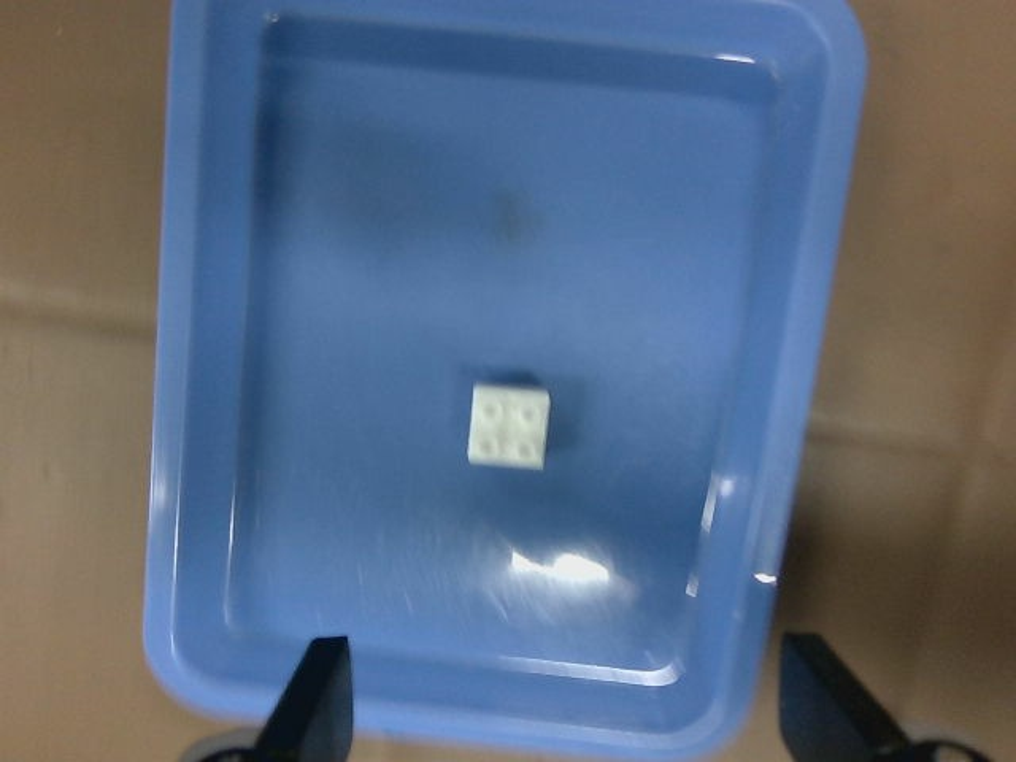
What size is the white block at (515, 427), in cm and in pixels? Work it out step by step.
Real span ≈ 3.3 cm
Edges: (469, 423), (547, 430)
Span in the image = √((547 - 469)² + (430 - 423)²) = 78 px
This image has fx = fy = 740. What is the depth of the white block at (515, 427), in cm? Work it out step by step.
Distance = focal length · real span / span in the image = 740 · 3.3 / 78 = 31.3 cm
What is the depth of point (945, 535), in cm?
34.1
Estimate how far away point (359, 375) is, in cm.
33.3
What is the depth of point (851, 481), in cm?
33.8
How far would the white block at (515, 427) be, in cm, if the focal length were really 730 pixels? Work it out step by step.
Distance = focal length · real span / span in the image = 730 · 3.3 / 78 = 30.9 cm
